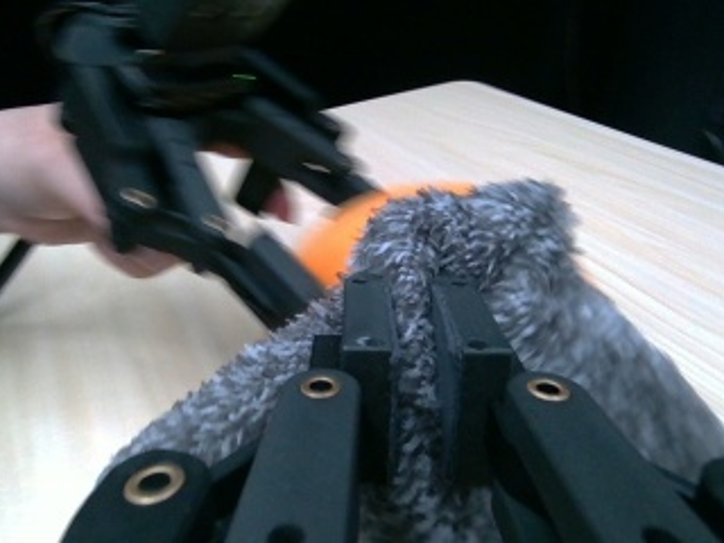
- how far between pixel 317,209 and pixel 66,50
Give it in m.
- 0.264 m
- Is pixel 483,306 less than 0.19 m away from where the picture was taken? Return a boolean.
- true
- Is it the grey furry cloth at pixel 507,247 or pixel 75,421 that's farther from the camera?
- pixel 75,421
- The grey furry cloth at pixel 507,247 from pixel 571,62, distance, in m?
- 1.593 m
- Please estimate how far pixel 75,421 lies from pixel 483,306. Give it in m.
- 0.235 m
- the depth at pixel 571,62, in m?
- 1.461 m
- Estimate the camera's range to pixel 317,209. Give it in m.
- 0.409 m
